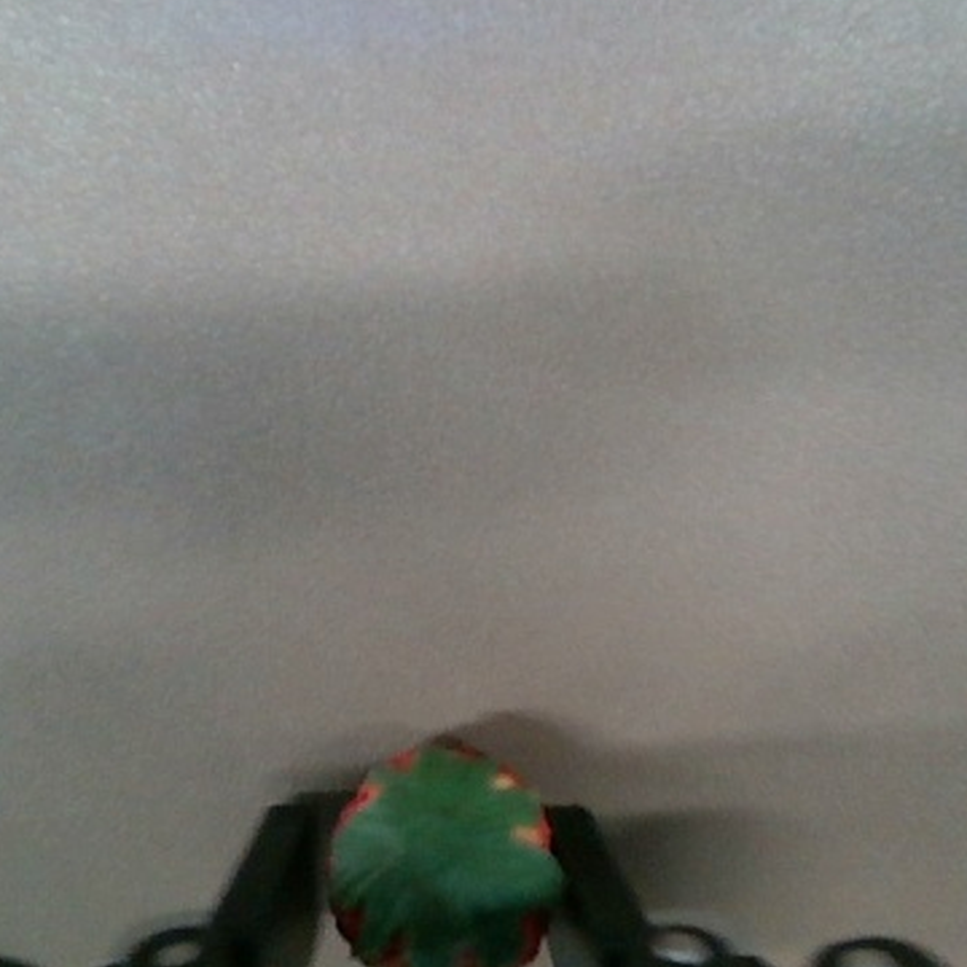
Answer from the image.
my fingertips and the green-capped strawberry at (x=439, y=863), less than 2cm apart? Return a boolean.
False
